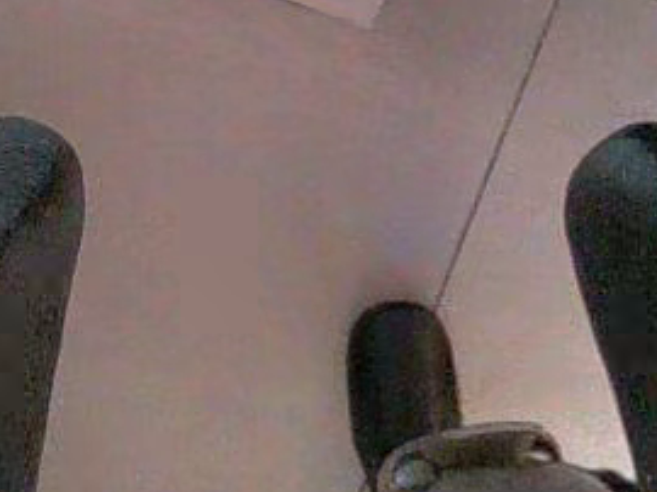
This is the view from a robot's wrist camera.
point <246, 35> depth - 629 mm.
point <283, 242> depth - 645 mm.
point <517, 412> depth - 658 mm.
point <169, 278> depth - 647 mm.
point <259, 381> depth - 654 mm.
